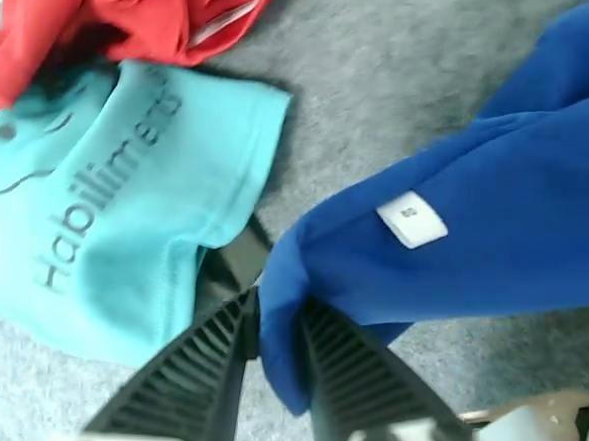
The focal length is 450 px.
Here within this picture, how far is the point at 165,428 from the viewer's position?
8.0cm

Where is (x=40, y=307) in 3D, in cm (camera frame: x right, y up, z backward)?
(-12.4, -4.3, -22.5)

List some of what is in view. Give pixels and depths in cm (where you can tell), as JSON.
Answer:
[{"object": "white label", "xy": [413, 219]}, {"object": "teal shirt", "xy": [112, 210], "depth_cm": 20.6}, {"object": "red shirt", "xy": [112, 20], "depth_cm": 23.7}]

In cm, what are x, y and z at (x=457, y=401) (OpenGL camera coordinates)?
(8.2, -9.2, -23.0)

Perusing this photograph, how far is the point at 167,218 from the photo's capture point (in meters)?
0.214

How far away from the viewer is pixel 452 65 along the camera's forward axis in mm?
232

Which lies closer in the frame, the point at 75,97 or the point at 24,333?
the point at 75,97

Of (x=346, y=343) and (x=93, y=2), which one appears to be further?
(x=93, y=2)

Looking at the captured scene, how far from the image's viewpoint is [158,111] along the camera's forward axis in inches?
9.49

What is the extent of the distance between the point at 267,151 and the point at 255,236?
51 mm

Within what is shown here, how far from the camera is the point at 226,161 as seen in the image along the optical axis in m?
0.239

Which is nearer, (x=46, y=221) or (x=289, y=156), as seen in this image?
(x=46, y=221)

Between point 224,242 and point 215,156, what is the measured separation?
47mm

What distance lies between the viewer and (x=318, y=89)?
256 millimetres

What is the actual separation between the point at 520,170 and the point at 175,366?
0.124m

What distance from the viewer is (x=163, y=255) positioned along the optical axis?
0.233 metres

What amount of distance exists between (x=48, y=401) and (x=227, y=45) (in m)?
0.273

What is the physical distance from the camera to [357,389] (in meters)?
0.090
